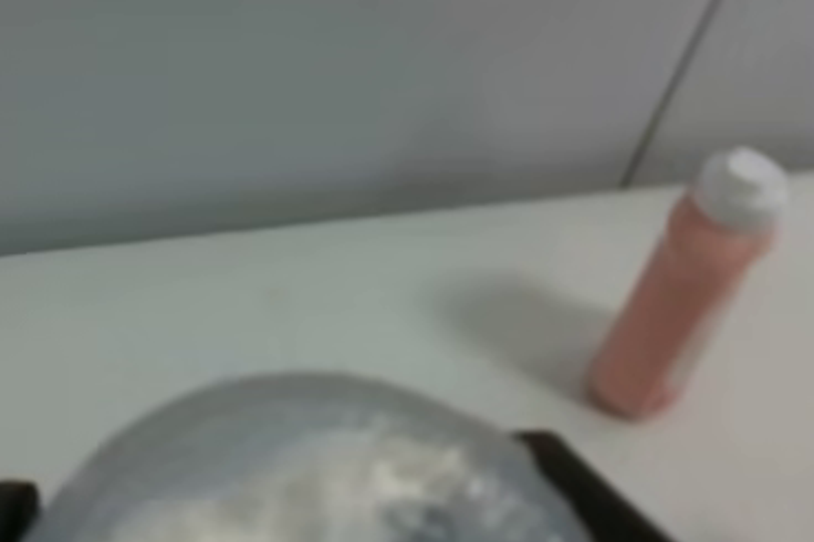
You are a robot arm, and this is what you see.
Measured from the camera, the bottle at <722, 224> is 49.5 centimetres away.
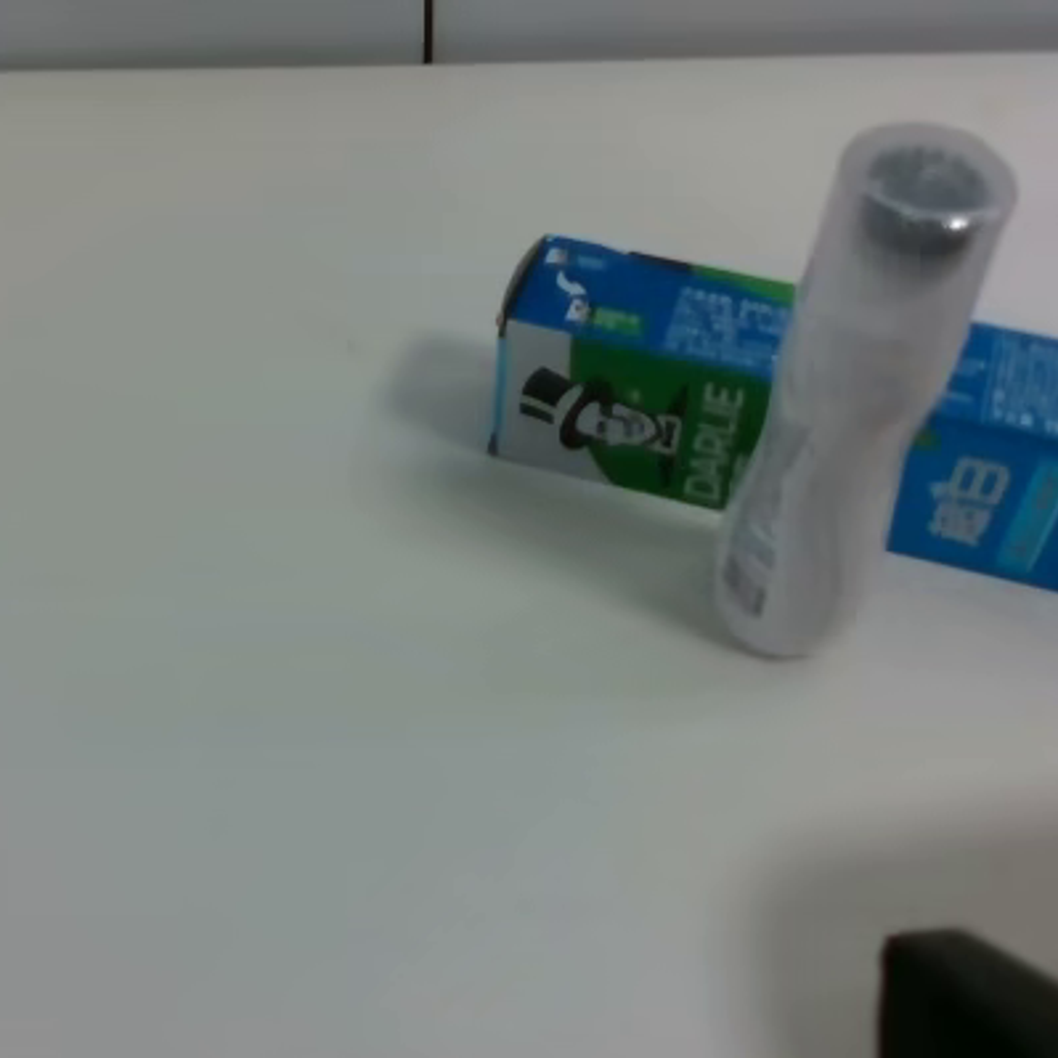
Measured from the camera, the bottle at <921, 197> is 31.4 centimetres away.
